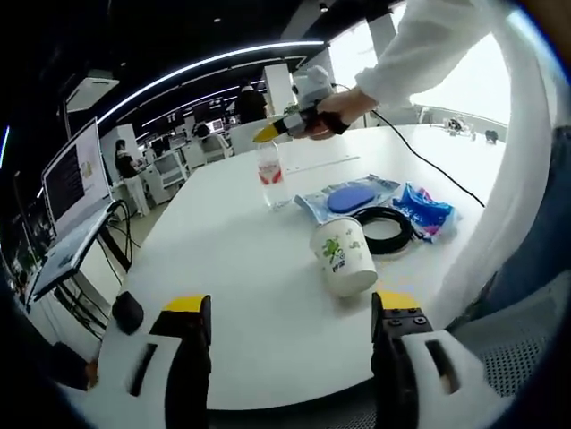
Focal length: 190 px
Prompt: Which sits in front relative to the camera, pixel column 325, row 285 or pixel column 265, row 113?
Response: pixel column 325, row 285

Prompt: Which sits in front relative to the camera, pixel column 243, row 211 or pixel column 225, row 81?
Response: pixel column 243, row 211

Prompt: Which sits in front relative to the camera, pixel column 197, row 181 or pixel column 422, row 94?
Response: pixel column 197, row 181

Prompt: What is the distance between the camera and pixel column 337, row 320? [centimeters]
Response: 18.2 centimeters

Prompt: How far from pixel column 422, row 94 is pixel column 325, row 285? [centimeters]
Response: 303.0 centimeters

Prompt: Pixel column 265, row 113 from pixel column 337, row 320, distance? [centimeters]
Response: 287.9 centimeters

